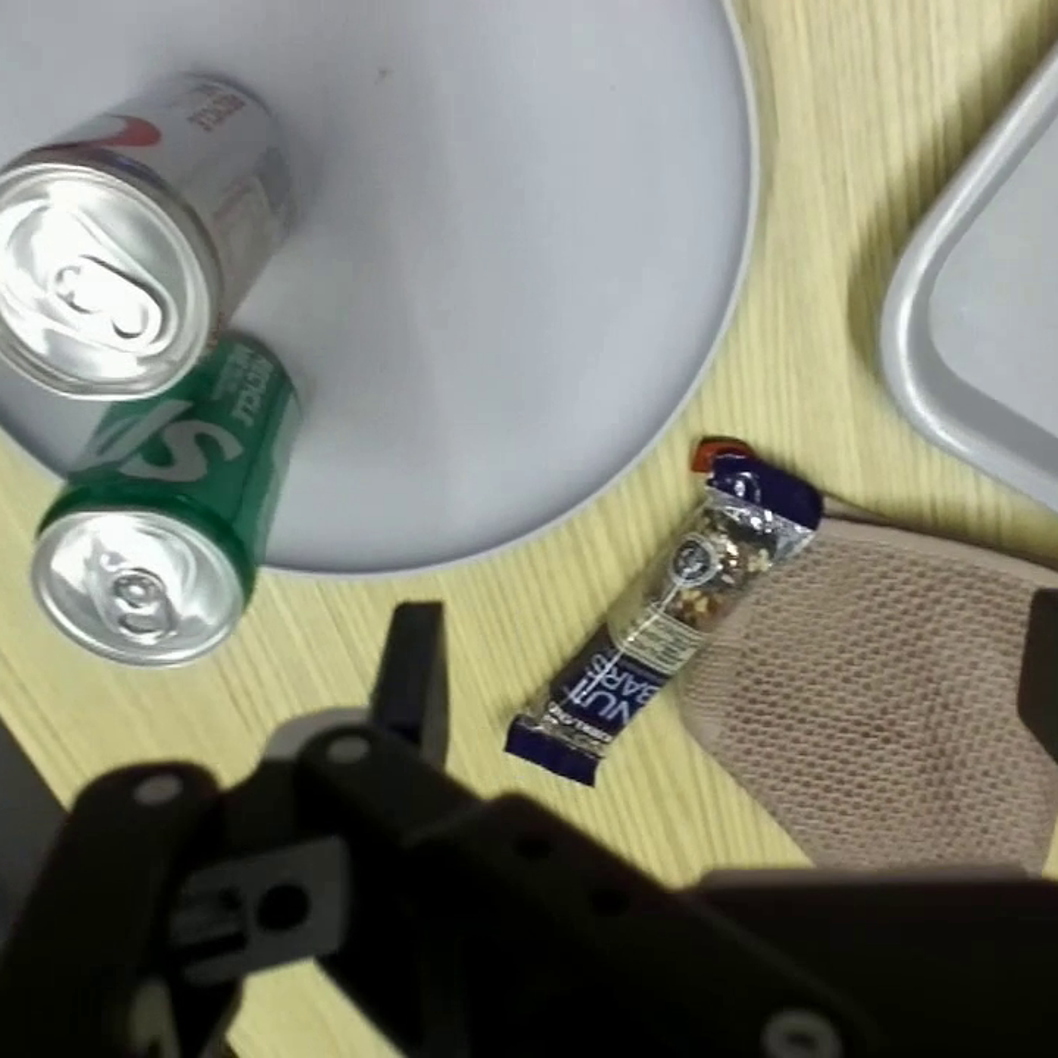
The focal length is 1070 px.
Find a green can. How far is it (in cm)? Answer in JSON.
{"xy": [155, 523], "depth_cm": 26.8}
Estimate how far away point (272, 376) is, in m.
0.342
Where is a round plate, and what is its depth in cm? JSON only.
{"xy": [488, 306], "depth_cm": 35.0}
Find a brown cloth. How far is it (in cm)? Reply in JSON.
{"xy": [854, 678], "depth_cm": 41.3}
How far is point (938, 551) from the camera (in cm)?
38.7
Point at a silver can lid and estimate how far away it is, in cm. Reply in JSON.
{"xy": [135, 578], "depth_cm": 27.7}
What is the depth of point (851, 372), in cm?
36.9
